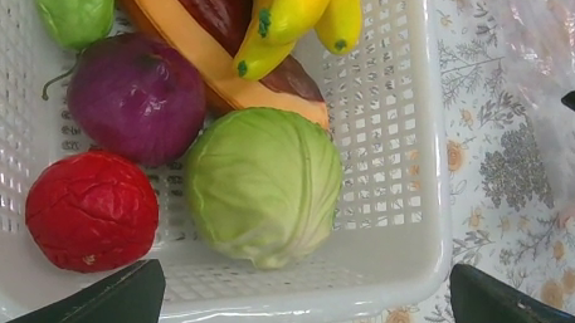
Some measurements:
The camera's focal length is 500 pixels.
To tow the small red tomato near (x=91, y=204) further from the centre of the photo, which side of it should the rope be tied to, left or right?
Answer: Left
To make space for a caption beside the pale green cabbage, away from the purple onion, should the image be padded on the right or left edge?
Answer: Right
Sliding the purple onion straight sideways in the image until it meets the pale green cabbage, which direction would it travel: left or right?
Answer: Right
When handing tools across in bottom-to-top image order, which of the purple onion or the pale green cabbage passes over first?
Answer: The pale green cabbage
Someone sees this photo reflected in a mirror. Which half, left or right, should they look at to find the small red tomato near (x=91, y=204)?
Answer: Right
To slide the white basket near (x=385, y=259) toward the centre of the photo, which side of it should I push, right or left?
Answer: Right
